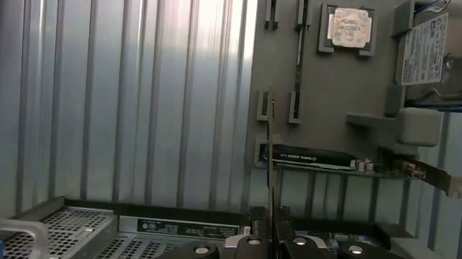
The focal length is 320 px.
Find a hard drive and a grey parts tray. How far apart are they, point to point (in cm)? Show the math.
Hard drive: at (455, 59), depth ~ 26.3 cm
Grey parts tray: at (342, 79), depth ~ 37.5 cm
Gap in the image plane ~ 6.3 cm
Depth gap = 37.5 - 26.3 = 11.2 cm
Straight-line distance = sqrt(gap in the image plane**2 + depth gap**2) = sqrt(6.3**2 + 11.2**2) = 12.9 cm
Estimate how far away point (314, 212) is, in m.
0.39
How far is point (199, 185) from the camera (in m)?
0.39
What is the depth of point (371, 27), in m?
0.36
